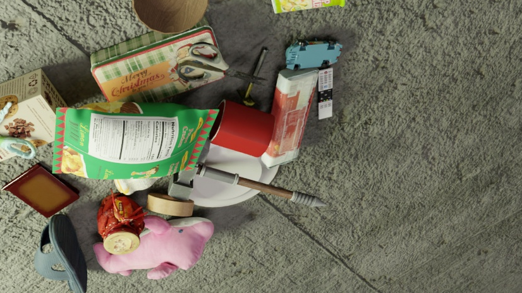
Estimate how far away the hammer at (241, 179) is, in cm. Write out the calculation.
Opposite edges: (198, 162), (324, 206)
Physical size across the view ≈ 26.5 cm
Apparent size = sqrt((324 - 198)^2 + (206 - 162)^2) = 133 px
Focal length ≈ 580 px
Distance = focal length * physical size / apparent size = 580 * 26.5 / 133 = 115.6 cm
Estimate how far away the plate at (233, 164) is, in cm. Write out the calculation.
Opposite edges: (204, 160), (272, 180)
Physical size across the view ≈ 14.7 cm
Apparent size = sqrt((272 - 204)^2 + (180 - 160)^2) = 71 px
Distance = focal length * physical size / apparent size = 580 * 14.7 / 71 = 120.1 cm
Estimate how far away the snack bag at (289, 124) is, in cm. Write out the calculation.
Opposite edges: (298, 70), (280, 164)
Physical size across the view ≈ 18.5 cm
Apparent size = sqrt((298 - 280)^2 + (164 - 70)^2) = 96 px
Distance = focal length * physical size / apparent size = 580 * 18.5 / 96 = 111.8 cm
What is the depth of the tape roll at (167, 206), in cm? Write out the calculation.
Opposite edges: (147, 201), (193, 210)
Physical size across the view ≈ 9.5 cm
Apparent size = sqrt((193 - 147)^2 + (210 - 201)^2) = 47 px
Distance = focal length * physical size / apparent size = 580 * 9.5 / 47 = 117.2 cm
